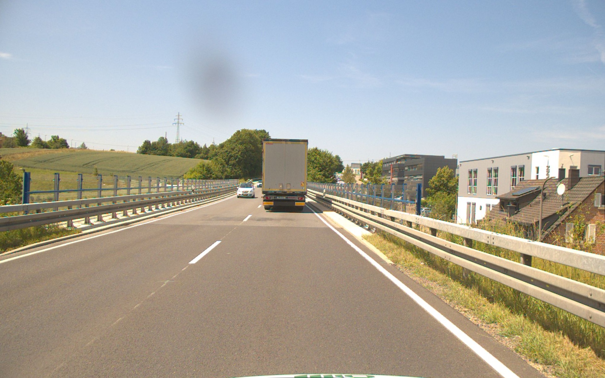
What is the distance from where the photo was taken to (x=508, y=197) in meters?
49.6

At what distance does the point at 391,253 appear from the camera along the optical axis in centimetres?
1178

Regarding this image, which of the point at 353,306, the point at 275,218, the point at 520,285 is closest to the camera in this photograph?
the point at 520,285

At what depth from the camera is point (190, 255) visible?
11156 millimetres

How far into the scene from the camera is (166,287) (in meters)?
7.63

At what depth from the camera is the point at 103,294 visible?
7104 millimetres

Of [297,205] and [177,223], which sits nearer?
[177,223]

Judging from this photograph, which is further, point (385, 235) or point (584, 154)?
point (584, 154)

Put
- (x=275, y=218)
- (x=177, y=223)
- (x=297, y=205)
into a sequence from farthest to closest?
1. (x=297, y=205)
2. (x=275, y=218)
3. (x=177, y=223)

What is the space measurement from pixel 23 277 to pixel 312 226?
40.4 feet

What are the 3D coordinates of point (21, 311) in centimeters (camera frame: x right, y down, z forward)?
(-347, 145, 618)

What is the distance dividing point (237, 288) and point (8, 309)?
300cm

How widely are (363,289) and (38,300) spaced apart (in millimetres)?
4561

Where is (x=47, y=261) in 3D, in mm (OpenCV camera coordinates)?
(-5179, 1444, 10131)

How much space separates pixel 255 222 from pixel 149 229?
509cm

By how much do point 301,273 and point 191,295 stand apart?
249 centimetres

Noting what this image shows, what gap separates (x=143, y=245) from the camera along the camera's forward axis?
12.8 metres

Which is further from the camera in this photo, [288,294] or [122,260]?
[122,260]

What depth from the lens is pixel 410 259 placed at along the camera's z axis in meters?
10.6

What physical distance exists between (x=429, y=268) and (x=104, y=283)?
5685 millimetres

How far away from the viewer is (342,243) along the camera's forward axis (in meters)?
13.9

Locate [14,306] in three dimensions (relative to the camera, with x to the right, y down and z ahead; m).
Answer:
(-3.69, 1.44, 6.39)

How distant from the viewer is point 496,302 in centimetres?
695
